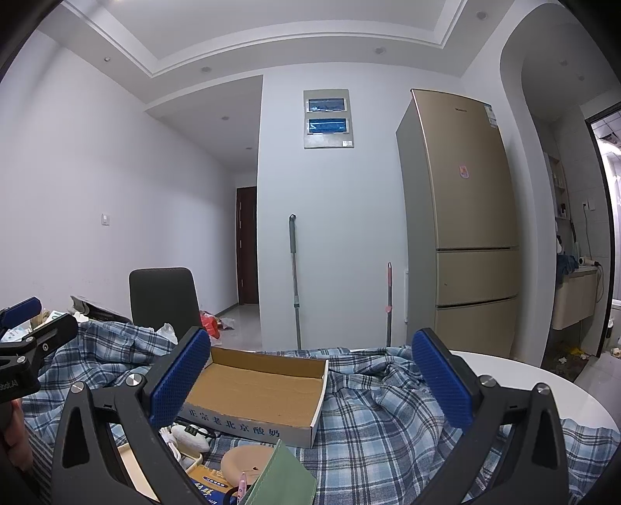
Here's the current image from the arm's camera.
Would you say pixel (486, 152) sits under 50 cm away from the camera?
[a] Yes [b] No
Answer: b
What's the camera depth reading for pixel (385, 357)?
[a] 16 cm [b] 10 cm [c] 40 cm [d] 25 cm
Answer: c
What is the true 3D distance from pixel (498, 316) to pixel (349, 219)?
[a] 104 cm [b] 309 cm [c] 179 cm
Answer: a
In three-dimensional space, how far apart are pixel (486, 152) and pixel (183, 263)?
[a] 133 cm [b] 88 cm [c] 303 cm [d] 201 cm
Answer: c
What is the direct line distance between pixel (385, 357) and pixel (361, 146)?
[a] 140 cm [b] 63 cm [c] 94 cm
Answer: a
